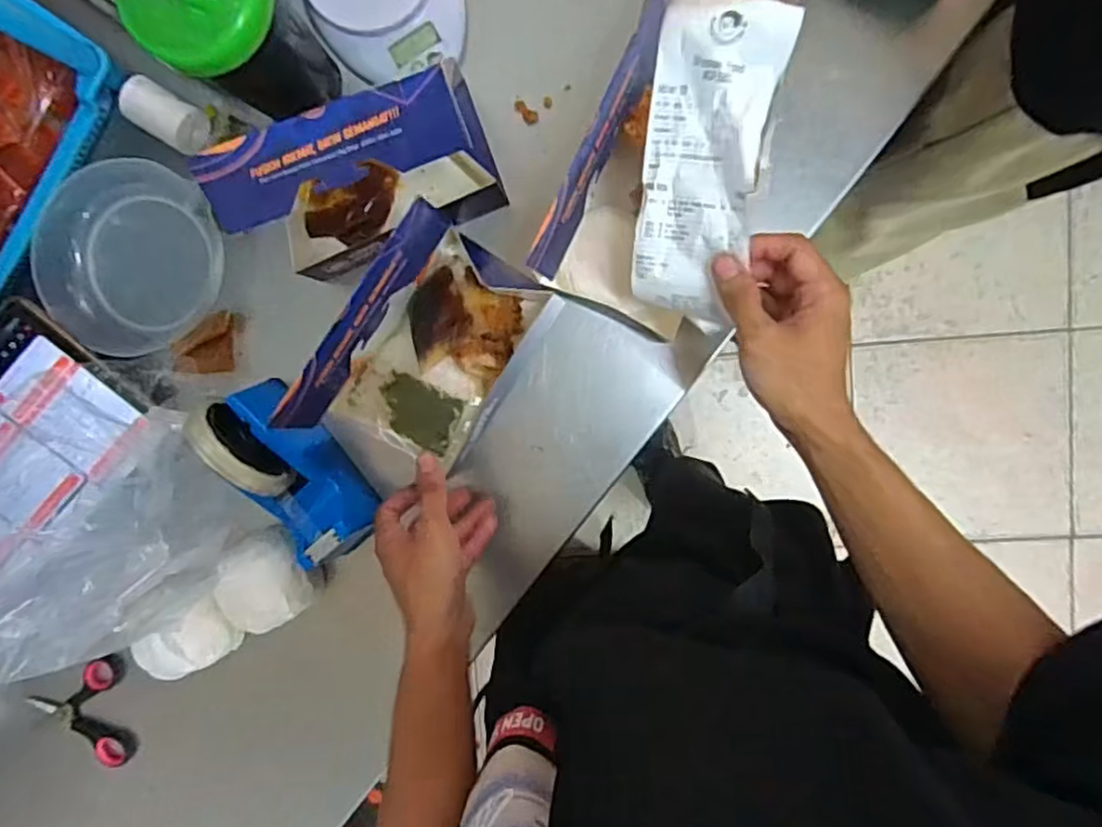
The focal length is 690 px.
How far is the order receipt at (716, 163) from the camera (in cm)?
42.8
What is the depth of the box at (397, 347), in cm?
50.7
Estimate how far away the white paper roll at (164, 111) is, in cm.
56.4
